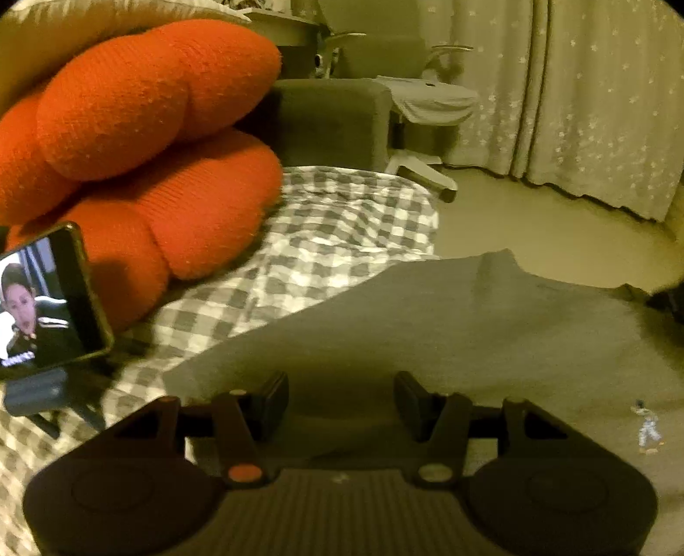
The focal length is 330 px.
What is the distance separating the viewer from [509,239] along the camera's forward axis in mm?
1092

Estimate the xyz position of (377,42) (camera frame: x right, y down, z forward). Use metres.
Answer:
(0.149, -0.996, 1.111)

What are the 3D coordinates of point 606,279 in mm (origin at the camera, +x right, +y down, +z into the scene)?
(1008, -18, 944)

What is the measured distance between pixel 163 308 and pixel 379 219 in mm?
289

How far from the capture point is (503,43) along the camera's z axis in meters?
1.134

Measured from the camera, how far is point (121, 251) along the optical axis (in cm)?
20.4

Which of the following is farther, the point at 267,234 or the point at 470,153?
the point at 470,153

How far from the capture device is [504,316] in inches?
8.70

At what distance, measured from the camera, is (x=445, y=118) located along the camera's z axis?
3.376 ft

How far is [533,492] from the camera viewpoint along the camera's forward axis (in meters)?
0.048

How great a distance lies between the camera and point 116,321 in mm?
204

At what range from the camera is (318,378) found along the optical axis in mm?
191

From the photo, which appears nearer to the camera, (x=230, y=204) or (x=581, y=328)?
(x=581, y=328)

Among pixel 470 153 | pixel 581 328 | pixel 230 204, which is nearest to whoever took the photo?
pixel 581 328

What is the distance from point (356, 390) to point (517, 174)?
1.727 metres

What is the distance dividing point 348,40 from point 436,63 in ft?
1.714

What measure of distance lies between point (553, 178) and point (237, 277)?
1789 millimetres

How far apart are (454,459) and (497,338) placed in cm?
16.2

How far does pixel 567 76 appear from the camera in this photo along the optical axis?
1.088 meters

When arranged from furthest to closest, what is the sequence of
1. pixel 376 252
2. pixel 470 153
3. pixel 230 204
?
pixel 470 153 > pixel 376 252 > pixel 230 204

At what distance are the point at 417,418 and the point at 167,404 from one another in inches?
3.44

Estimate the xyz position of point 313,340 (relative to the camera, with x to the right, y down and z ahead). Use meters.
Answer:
(-0.019, 0.041, 0.216)

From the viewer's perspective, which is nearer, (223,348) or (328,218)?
(223,348)
